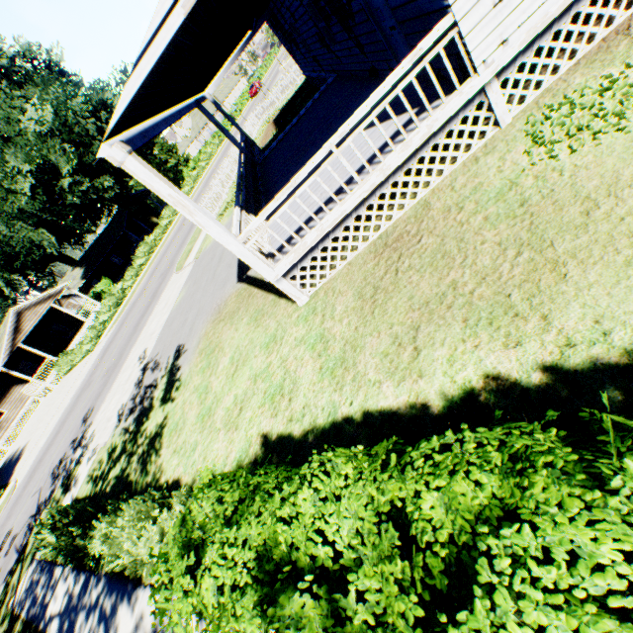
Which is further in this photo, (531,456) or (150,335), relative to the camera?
(150,335)

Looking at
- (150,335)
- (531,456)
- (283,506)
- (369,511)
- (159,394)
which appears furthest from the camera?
(150,335)

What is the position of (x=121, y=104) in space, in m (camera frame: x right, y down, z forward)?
(-2.79, -3.03, 4.52)

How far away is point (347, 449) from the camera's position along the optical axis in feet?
7.43

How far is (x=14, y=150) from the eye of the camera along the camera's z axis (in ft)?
86.7

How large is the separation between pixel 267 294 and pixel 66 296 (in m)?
52.4

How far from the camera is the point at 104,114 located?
30734mm

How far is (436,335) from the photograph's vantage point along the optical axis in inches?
169

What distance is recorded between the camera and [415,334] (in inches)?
179

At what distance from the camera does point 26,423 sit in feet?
103

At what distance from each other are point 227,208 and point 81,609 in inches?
704

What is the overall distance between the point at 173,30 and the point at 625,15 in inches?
271

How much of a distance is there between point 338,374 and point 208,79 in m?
14.3

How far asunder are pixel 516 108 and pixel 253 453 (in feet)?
25.1

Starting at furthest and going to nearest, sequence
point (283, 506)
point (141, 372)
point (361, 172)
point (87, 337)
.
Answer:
point (87, 337) > point (141, 372) > point (361, 172) > point (283, 506)

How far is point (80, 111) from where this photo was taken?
93.9 feet

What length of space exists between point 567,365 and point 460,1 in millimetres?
5159

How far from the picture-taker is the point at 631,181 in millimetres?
3607

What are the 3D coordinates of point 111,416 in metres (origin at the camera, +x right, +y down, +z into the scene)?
(-8.25, 4.03, 12.72)

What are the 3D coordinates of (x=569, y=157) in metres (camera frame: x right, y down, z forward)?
(3.48, -2.18, 4.36)

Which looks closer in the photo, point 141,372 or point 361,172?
point 361,172

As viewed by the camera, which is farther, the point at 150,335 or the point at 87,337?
the point at 87,337

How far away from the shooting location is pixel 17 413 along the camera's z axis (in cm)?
3120
